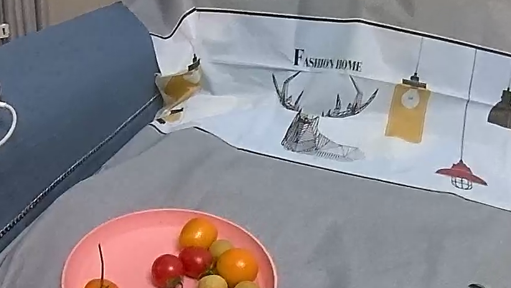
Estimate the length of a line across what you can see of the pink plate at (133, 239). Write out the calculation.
Actual size ≈ 19.6 cm
Edge pixels: (61, 285), (276, 285)
Size in pixels = 276 - 61 = 215 px
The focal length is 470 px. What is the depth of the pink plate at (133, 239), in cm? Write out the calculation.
Distance = focal length × actual size / size in pixels = 470 × 19.6 / 215 = 42.8 cm
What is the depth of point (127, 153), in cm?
62.6
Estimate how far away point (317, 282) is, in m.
0.458
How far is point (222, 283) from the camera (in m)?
0.411
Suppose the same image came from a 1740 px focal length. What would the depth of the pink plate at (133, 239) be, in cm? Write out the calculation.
Distance = focal length × actual size / size in pixels = 1740 × 19.6 / 215 = 158.6 cm
